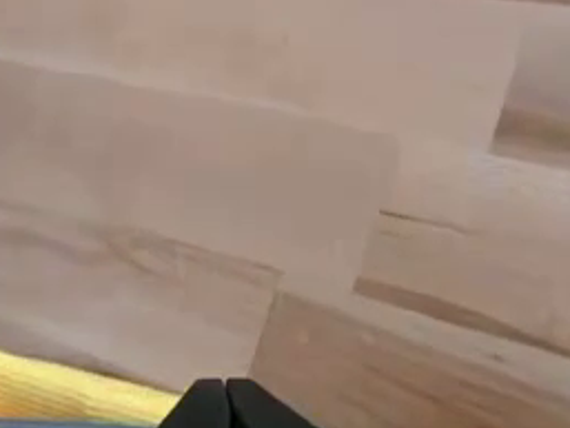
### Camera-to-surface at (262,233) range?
approximately 21.9cm

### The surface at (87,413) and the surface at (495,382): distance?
approximately 10.9cm

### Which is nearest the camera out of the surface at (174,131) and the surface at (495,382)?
the surface at (495,382)

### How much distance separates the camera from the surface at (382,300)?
approximately 20.4cm

